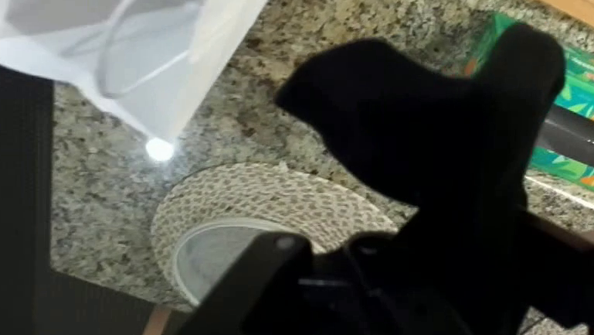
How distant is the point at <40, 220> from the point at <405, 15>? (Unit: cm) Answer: Approximately 210.6 centimetres
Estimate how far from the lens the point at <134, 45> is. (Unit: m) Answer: Approximately 0.460 metres
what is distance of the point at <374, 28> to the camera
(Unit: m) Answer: Approximately 0.678 metres
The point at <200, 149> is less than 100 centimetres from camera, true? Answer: Yep
